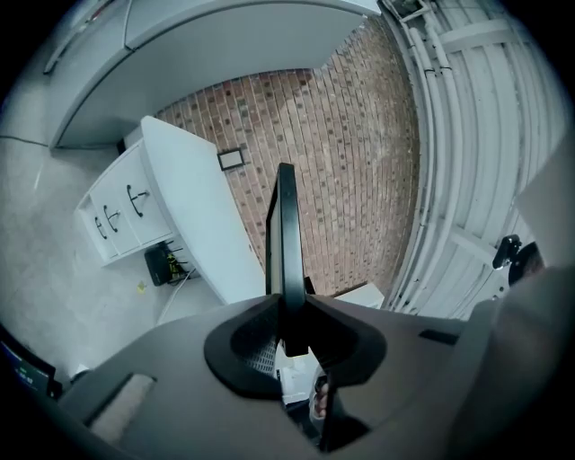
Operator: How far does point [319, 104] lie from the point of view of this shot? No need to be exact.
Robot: 28 inches
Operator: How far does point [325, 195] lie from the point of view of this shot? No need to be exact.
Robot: 39 inches
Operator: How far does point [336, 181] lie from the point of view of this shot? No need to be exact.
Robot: 38 inches
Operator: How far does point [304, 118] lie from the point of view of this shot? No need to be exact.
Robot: 29 inches
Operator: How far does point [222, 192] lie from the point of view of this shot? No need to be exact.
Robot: 27 inches
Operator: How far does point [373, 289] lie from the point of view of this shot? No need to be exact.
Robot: 57 inches
